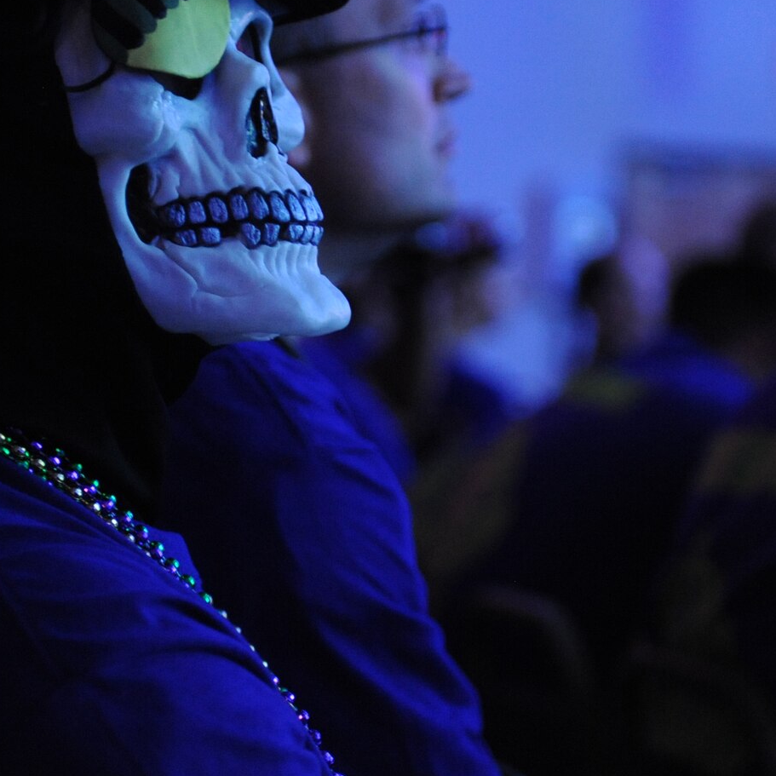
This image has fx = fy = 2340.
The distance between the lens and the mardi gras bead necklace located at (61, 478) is 108.8 centimetres.
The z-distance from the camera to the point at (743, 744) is 171.9 centimetres.
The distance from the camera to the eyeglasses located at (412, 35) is 149.5 centimetres.
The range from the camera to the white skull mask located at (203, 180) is 112.8 centimetres.
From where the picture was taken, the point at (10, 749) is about 99.2 centimetres away.
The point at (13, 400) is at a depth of 108.4 centimetres.
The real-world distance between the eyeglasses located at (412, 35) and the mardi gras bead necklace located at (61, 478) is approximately 50.7 centimetres.
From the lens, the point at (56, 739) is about 98.9 centimetres away.
